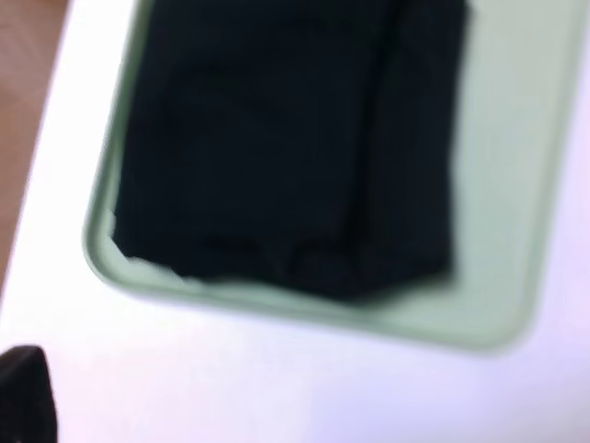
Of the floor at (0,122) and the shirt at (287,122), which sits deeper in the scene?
the floor

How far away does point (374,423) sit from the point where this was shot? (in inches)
around 15.4 in

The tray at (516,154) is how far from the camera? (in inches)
around 16.0 in

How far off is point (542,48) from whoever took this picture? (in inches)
around 16.2 in

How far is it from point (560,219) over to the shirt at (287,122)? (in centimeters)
around 17.6 cm

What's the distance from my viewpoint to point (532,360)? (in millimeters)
around 396 mm

